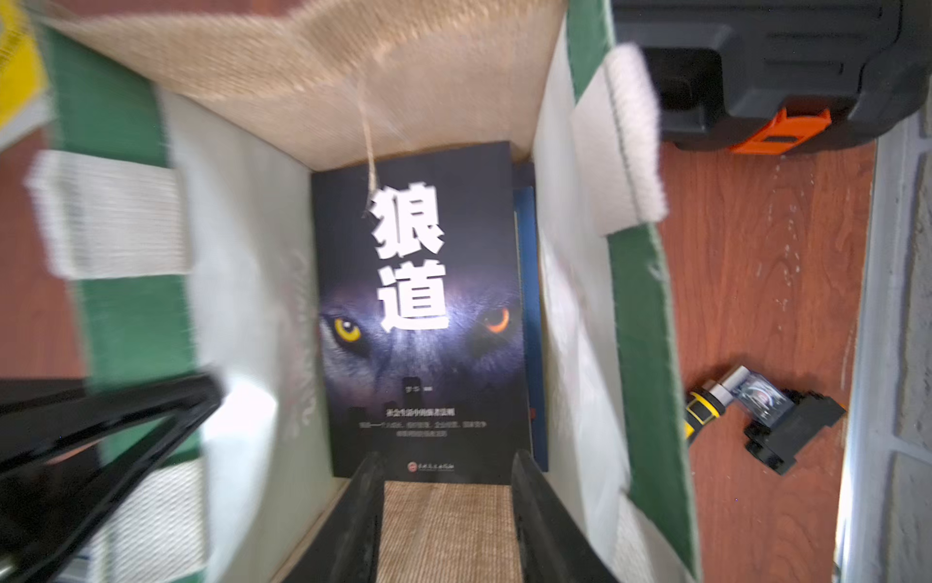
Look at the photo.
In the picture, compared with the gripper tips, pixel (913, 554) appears lower.
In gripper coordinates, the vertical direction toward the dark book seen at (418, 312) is down.
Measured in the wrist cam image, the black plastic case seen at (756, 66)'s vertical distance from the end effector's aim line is 113 millimetres up.
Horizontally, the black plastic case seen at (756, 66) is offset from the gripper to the right.
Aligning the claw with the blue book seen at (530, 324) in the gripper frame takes 49 millimetres right and 31 millimetres down.
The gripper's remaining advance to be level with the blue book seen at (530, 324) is 126 millimetres.
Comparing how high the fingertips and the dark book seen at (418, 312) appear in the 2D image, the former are lower.
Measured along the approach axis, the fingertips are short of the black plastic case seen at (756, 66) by 188 millimetres.
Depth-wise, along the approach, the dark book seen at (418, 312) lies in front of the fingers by 129 millimetres.
